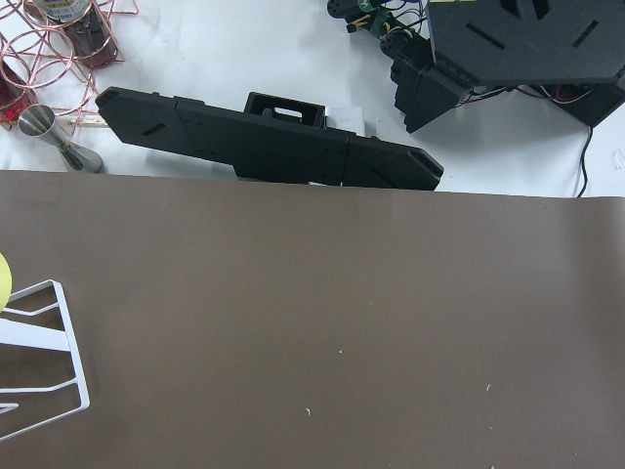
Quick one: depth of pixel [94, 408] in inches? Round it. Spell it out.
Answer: seventeen inches
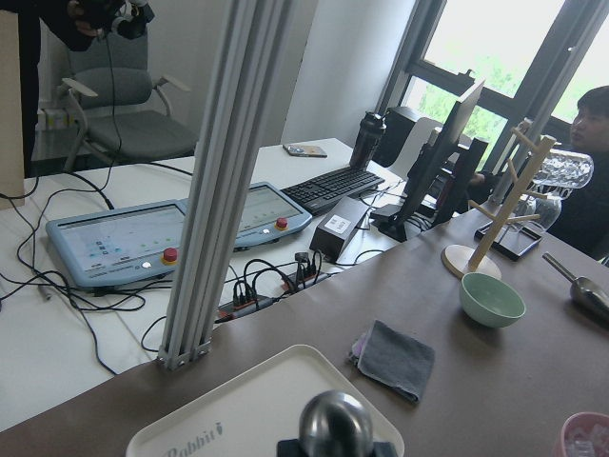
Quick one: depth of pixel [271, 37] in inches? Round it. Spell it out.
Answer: sixteen inches
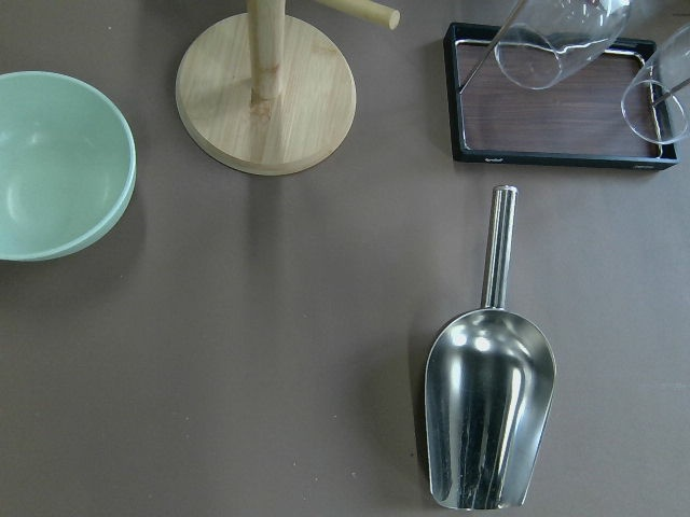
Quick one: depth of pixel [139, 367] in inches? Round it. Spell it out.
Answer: fourteen inches
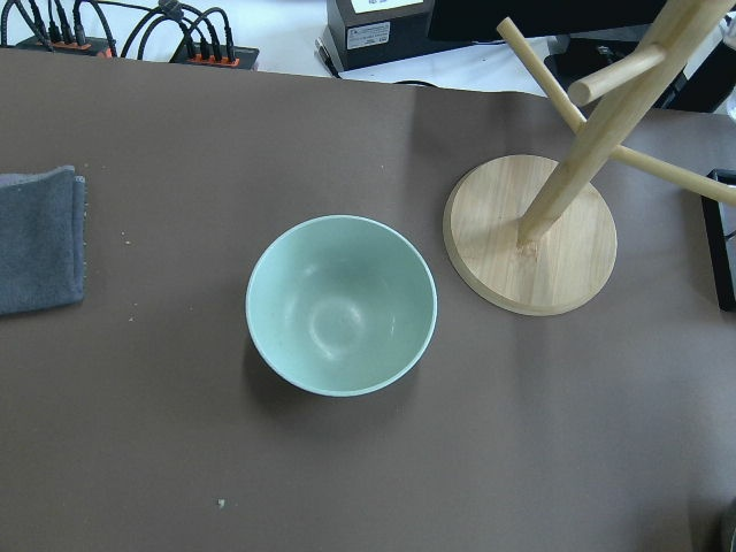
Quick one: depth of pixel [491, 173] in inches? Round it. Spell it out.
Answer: nineteen inches
